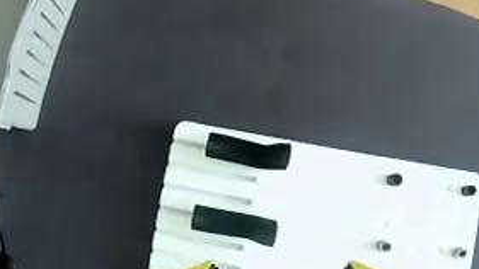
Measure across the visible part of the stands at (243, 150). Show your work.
Physical size ≈ 6.6 cm
Edge pixels: (207, 145), (289, 158)
Size in pixels = √((289 − 207)² + (158 − 145)²) = 83 px
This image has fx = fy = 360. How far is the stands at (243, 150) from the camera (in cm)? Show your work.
Distance = focal length × physical size ÷ size in pixels = 360 × 6.6 ÷ 83 = 28.6 cm
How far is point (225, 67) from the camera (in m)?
0.32
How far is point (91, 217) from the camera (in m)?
0.29
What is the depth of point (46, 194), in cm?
28.6
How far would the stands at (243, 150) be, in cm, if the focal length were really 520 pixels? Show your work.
Distance = focal length × physical size ÷ size in pixels = 520 × 6.6 ÷ 83 = 41.3 cm
